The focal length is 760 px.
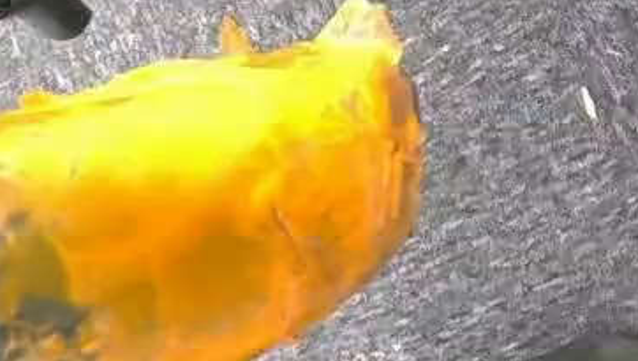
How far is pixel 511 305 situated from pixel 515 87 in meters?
0.17

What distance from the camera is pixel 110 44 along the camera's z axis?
30.80 inches

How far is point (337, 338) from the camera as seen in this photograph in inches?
25.73

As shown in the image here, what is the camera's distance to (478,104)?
2.049 feet

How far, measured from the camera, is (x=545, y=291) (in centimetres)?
59.4

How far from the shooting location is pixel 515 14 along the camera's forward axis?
0.62m

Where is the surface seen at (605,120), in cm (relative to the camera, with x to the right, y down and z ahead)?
(20.4, -4.4, 59.0)

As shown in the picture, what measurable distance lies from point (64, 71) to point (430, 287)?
1.512 feet

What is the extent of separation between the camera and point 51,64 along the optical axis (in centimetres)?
81.9

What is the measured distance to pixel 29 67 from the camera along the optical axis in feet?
2.74

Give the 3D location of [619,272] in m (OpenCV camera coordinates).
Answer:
(0.209, 0.065, 0.577)

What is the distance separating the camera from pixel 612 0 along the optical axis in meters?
0.59

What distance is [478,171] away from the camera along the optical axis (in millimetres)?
620

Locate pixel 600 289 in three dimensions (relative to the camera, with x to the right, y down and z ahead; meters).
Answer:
(0.198, 0.079, 0.581)

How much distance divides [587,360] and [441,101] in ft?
0.73
